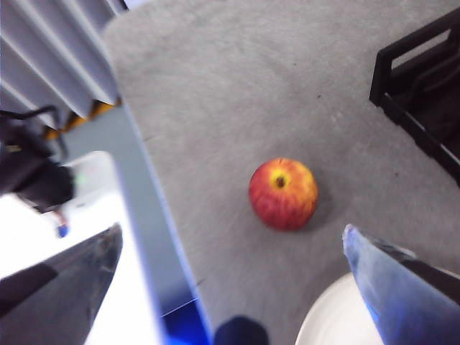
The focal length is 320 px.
(1) How far away does the yellow plate sit from the point where this was shot in centimetres?
Solution: 30.3 cm
(2) What's the camera depth reading for the rack in centimetres?
Solution: 37.7 cm
(3) How far should the jaws open to grab the apple in centimetres?
Solution: 6.9 cm
(4) Give me the depth of the apple. [centimetres]
Solution: 31.2 cm
